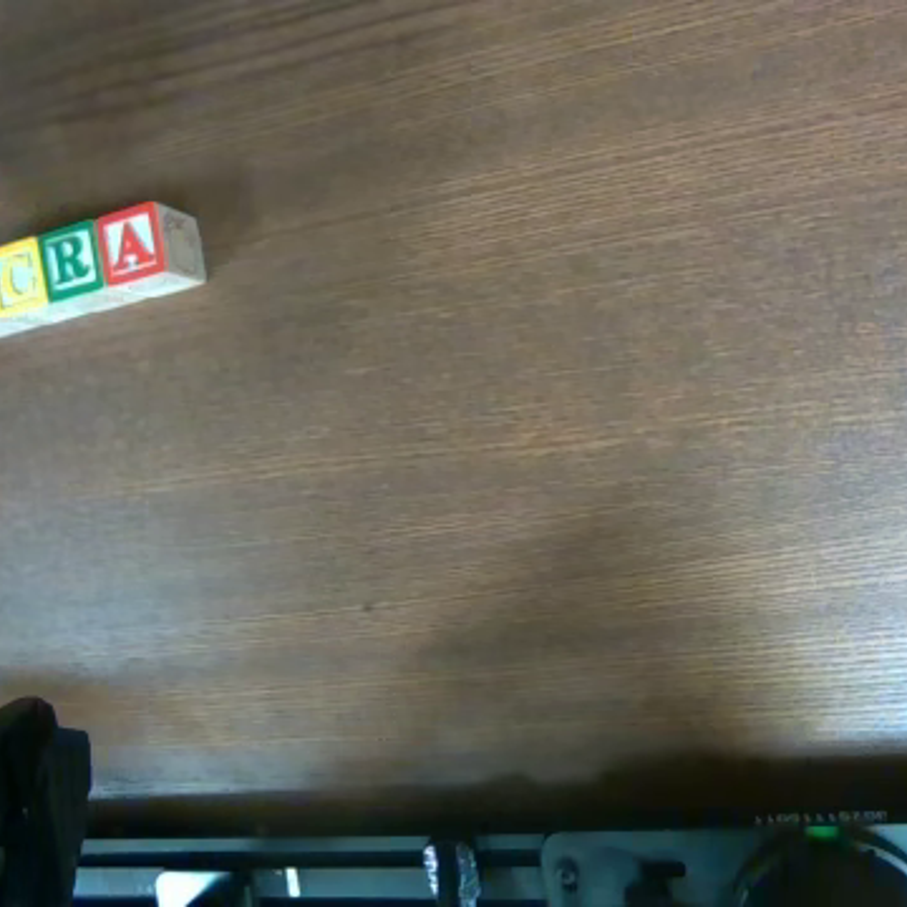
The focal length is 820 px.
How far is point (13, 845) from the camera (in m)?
0.084
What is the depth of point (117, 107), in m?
0.372
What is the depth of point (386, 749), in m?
0.350
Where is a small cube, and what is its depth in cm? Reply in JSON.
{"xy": [81, 293], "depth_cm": 34.6}
